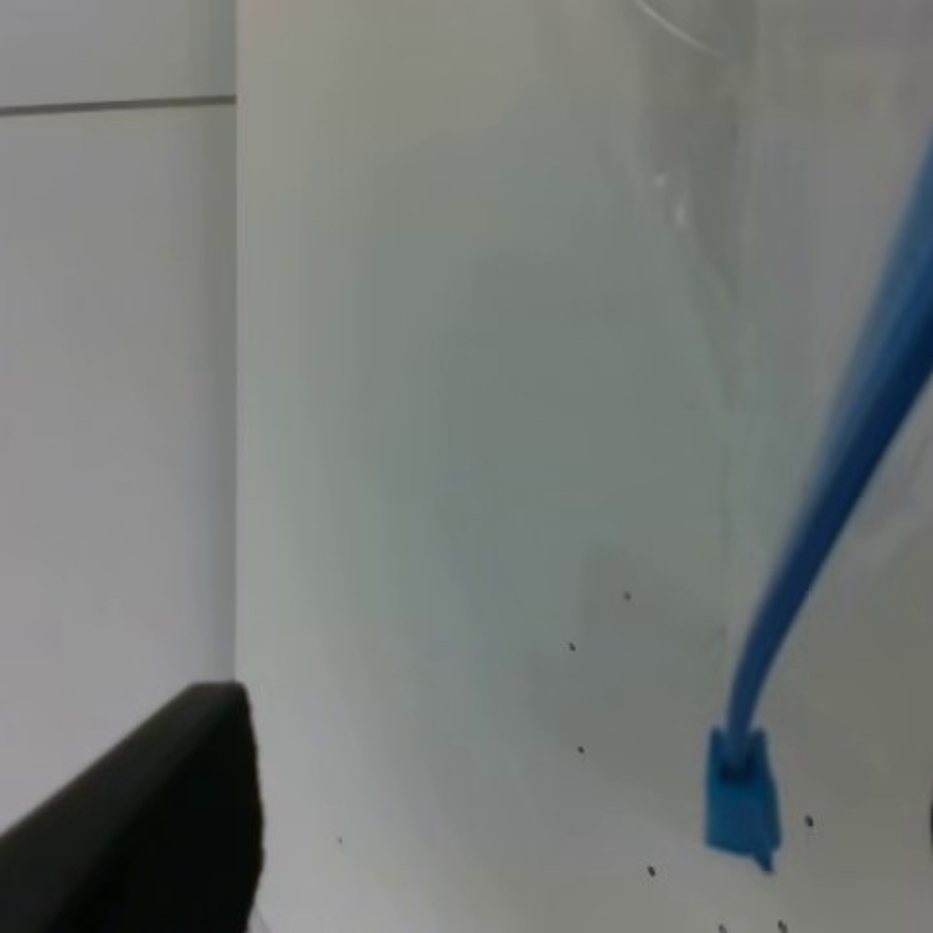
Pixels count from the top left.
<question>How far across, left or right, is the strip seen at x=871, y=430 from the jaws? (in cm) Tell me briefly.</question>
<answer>Best guess: 4.9 cm right.</answer>
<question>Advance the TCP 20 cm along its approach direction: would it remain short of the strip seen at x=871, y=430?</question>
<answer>No.</answer>
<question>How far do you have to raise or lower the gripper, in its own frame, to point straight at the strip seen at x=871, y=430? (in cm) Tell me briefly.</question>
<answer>It's 0.4 cm up.</answer>
